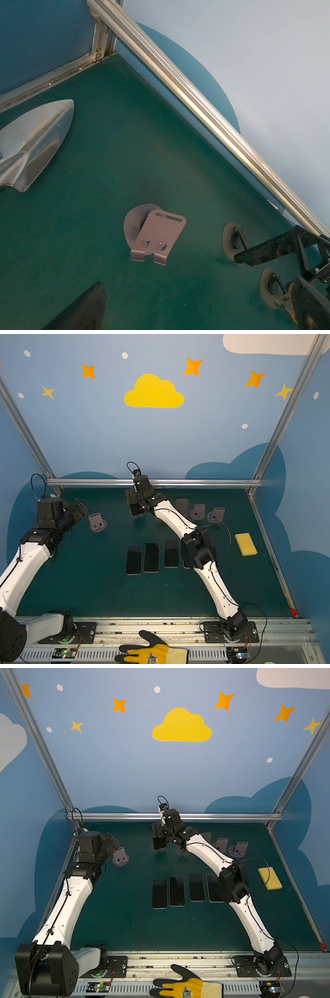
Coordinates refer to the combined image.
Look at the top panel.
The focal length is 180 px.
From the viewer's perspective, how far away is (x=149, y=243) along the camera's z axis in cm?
27.5

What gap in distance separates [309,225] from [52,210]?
564 millimetres

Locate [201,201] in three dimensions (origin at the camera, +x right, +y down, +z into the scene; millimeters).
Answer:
(85, 78, 403)

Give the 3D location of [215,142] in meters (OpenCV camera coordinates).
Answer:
(0.139, -0.055, 0.488)

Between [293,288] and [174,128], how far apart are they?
0.403 meters

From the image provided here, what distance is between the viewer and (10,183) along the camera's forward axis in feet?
0.919

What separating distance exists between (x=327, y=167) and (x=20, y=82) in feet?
2.058

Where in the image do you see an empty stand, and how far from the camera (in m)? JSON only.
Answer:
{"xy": [157, 237], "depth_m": 0.271}

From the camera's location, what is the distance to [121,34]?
392 mm

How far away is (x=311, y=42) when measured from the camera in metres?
0.279

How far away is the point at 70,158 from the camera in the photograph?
0.332 meters

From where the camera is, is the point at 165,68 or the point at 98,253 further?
the point at 165,68

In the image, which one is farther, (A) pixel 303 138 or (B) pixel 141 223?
(A) pixel 303 138

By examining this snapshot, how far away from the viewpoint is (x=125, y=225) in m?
0.319

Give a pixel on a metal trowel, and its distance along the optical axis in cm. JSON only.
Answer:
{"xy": [21, 148], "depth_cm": 29.1}

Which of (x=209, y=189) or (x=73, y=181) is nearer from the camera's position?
(x=73, y=181)

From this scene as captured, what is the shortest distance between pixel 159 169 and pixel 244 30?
28.1 centimetres

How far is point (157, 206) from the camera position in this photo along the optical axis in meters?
0.355

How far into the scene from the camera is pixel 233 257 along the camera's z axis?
37.6cm
